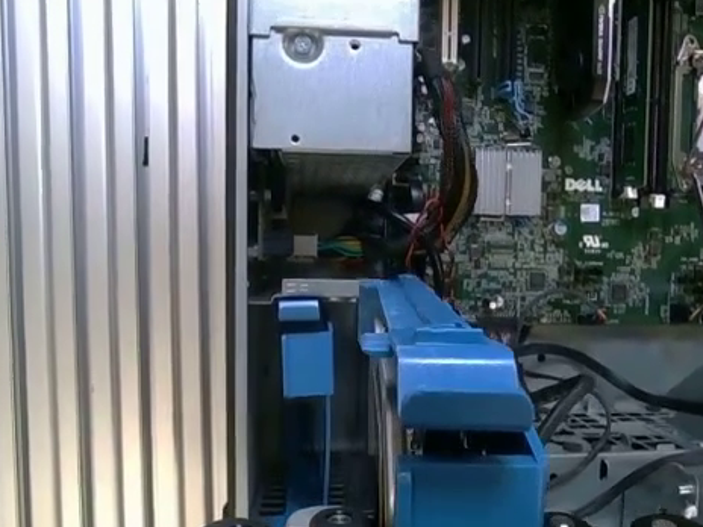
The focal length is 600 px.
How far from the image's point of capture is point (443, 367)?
9.8cm

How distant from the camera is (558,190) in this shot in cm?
39.7

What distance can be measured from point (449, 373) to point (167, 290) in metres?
0.320

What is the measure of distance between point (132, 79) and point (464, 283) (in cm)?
24.8

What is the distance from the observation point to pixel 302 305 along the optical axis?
0.242m

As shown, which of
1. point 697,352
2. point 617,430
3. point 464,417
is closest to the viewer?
point 464,417

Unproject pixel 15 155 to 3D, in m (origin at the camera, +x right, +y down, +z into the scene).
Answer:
(-0.207, -0.066, 0.377)

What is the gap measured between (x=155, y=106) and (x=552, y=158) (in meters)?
0.257

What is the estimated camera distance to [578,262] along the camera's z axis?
39.9 cm

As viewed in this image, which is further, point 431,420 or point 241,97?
point 241,97

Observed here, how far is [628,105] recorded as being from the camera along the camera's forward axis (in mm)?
386

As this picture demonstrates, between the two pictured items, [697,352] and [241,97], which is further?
[697,352]

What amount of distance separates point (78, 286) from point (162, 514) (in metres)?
0.156

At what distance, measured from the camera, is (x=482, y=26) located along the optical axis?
0.391 m

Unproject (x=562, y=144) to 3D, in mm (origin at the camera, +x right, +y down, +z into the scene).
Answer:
(140, -78, 397)

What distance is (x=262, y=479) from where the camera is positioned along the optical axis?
325mm

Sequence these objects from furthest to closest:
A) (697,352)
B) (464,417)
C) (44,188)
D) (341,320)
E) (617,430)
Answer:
(697,352)
(44,188)
(617,430)
(341,320)
(464,417)

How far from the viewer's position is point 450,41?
1.246ft

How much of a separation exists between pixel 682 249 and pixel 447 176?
19.9 cm

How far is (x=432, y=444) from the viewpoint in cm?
9.8

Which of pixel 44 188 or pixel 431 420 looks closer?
pixel 431 420

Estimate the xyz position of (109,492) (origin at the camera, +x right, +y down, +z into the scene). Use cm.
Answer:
(-15.6, 14.8, 38.0)

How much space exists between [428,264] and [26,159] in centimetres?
25.5
